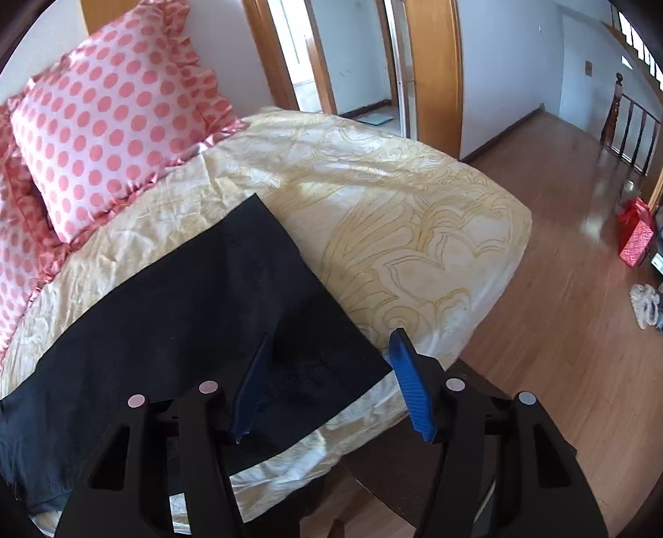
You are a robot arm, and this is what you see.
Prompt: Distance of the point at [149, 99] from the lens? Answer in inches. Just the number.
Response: 10.4

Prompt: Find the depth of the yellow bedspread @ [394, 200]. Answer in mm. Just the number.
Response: 177

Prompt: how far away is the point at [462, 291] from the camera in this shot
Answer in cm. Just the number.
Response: 13.0

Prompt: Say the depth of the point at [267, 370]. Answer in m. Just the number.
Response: 0.104

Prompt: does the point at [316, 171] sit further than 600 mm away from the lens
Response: Nope

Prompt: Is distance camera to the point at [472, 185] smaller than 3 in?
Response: Nope

